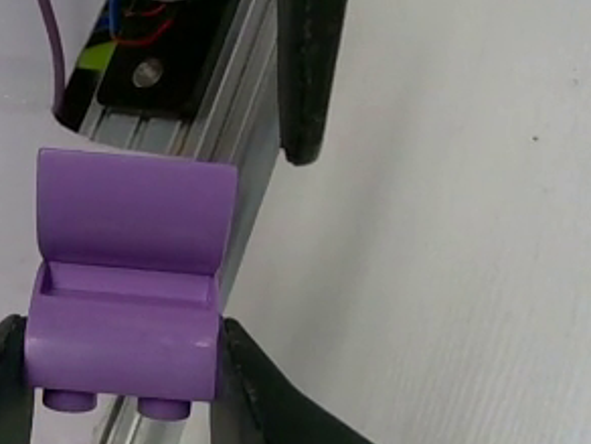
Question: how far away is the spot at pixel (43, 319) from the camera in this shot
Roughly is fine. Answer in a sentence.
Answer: It's roughly 12cm from the lens.

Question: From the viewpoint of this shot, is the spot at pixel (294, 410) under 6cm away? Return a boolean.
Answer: False

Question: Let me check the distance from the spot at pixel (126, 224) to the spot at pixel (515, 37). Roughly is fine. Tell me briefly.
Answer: approx 33cm

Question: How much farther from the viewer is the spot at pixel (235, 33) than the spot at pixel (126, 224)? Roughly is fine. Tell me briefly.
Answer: About 34cm.

